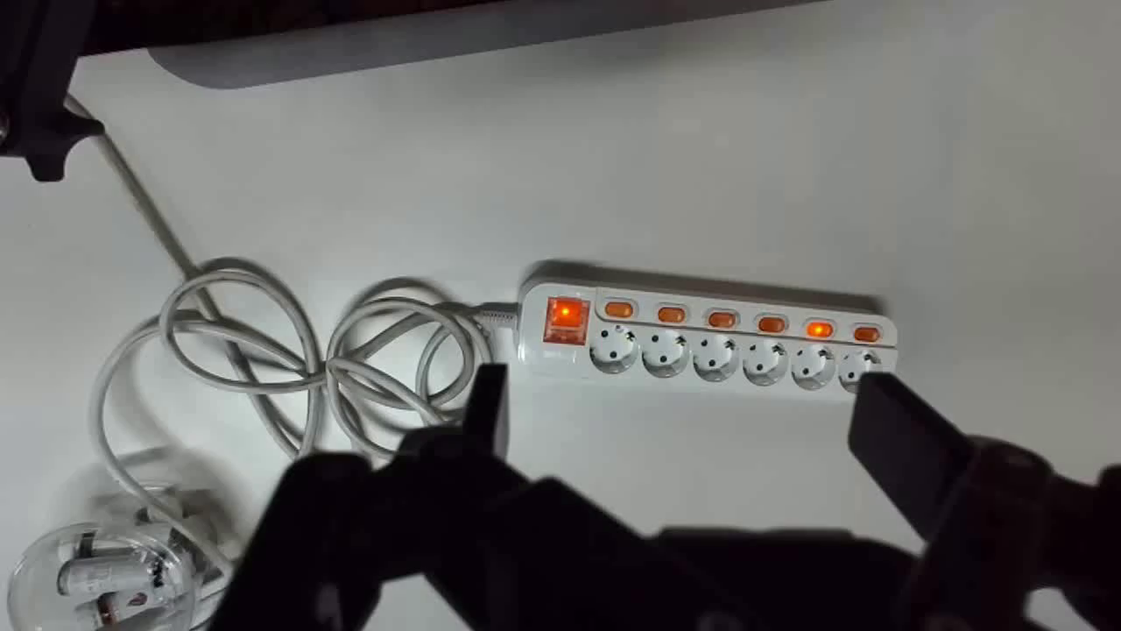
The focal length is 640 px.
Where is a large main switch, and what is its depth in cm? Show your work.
Pixel: (567, 319)
Edge pixels: (564, 344), (568, 297)
Size in pixels = sqrt((568 - 564)**2 + (344 - 297)**2) = 47 px
True size ~ 3.6 cm
Depth = focal length * true size / size in pixels = 640 * 3.6 / 47 = 49.0 cm
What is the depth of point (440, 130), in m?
0.480
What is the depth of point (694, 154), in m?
0.513
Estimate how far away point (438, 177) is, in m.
0.487
